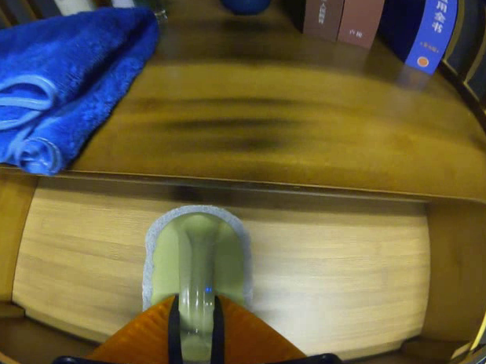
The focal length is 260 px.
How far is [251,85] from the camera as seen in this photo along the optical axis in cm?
18.9

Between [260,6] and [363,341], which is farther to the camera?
[260,6]

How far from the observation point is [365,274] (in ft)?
0.67

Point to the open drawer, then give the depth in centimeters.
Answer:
(334,272), 20.4 centimeters

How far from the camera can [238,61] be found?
0.671 feet

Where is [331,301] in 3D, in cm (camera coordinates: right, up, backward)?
(8.1, -11.5, -19.1)

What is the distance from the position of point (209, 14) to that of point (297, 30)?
0.367ft

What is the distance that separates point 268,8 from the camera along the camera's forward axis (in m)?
0.26

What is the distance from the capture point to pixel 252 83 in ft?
0.62

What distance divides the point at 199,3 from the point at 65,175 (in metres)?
0.32

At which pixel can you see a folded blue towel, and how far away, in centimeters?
(44, 88), 10.7 centimeters

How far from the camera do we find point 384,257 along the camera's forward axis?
0.21 meters

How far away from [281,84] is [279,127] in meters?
0.05

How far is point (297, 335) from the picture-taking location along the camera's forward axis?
176mm

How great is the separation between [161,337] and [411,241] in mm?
248

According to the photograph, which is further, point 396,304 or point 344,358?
point 396,304

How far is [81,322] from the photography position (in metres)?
0.17

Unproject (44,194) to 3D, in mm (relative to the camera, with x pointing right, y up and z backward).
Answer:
(-232, -13, -237)

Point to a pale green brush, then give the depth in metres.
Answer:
[197, 257], 0.137 metres

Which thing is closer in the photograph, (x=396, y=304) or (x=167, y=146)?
(x=167, y=146)

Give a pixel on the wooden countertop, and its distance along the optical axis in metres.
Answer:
[287,131], 0.169 metres
